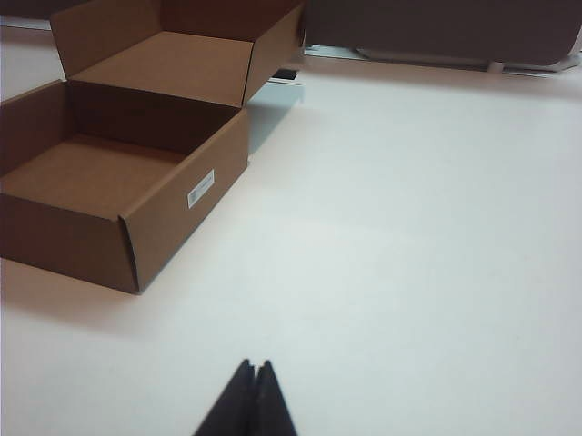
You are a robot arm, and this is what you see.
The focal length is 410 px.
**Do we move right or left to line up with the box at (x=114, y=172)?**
left

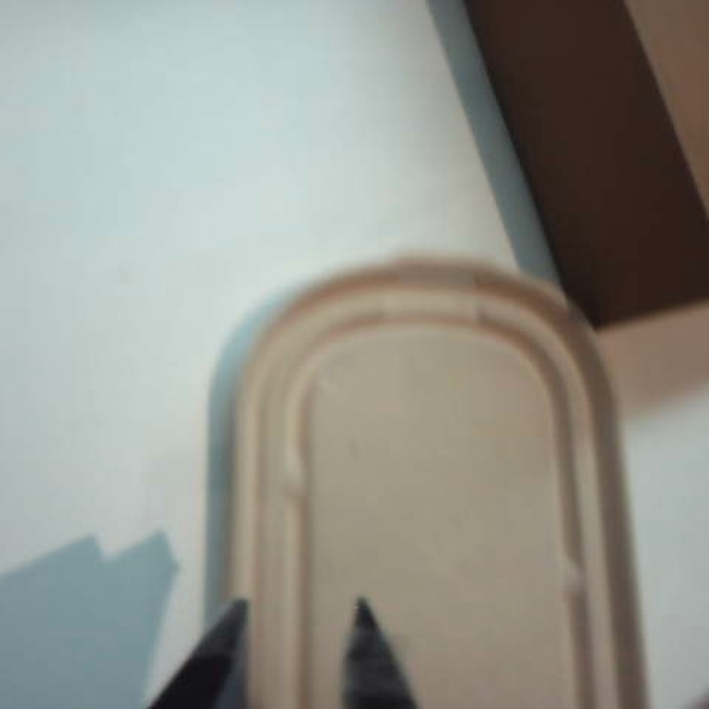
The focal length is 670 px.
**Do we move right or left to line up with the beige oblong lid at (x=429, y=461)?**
right

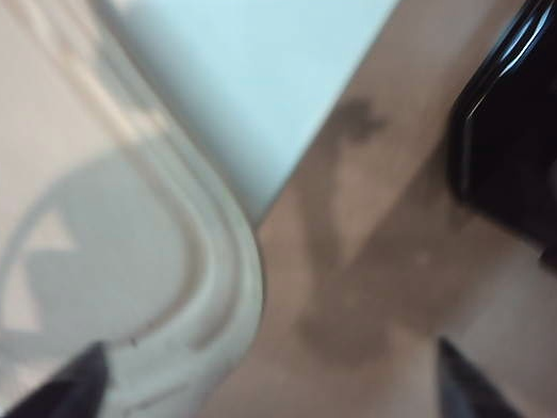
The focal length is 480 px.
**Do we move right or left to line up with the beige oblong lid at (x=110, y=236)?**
left

